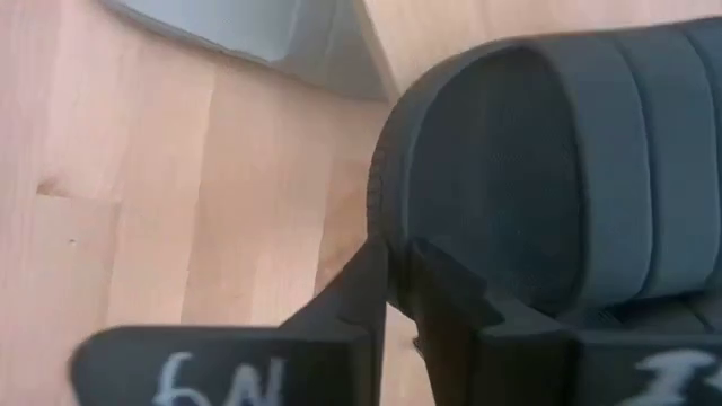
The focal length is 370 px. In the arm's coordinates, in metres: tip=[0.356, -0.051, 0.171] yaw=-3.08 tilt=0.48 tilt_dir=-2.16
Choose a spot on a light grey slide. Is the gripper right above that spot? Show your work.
Light grey slide: pixel (297, 35)
Spot straight below the gripper: (394, 264)
Offset right in the picture ≈ -0.014 m
Offset up in the picture ≈ 0.121 m
Picture right, in the arm's axes = (cos(yaw), sin(yaw)) = (cos(-3.08), sin(-3.08)) = (-0.998, -0.062)
Picture up, in the arm's axes = (-sin(yaw), cos(yaw)) = (0.062, -0.998)
Move = offset right · picture right + offset up · picture up = -0.014 · (-0.998, -0.062) + 0.121 · (0.062, -0.998) = (0.021, -0.120) m
Goal = tip + move = (0.356, -0.051) + (0.021, -0.120) = (0.377, -0.171) m
Length of the move = √(0.021² + (-0.120)²) = 0.122 m
Lined up (within 0.02 m)? 0.122 ≥ 0.02, so no
